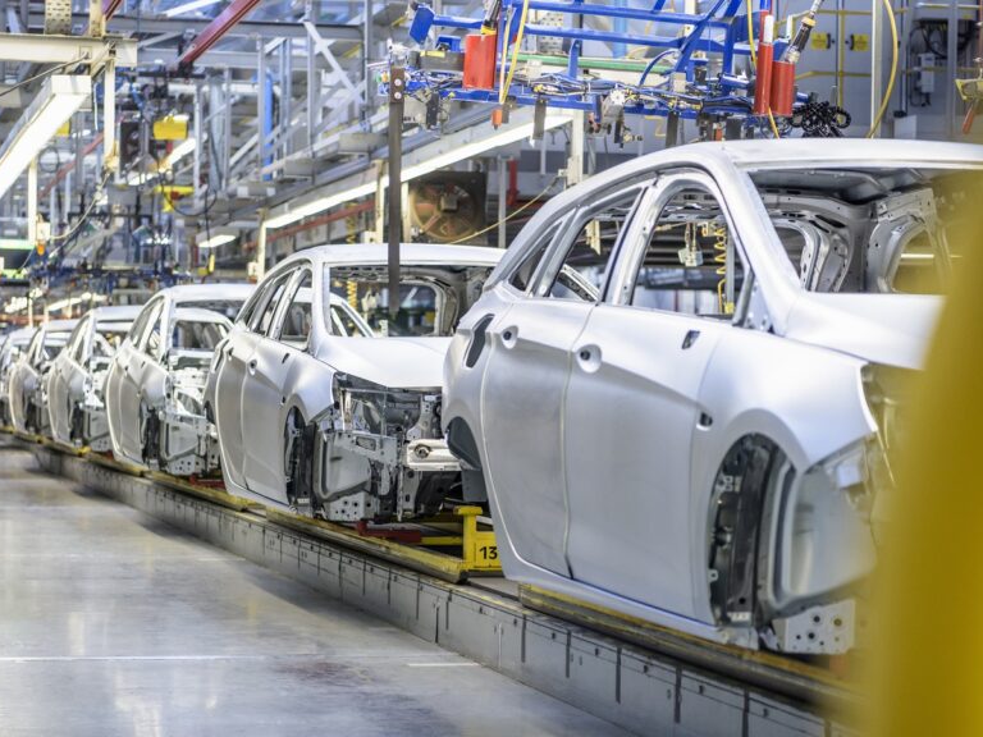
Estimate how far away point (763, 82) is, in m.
8.80
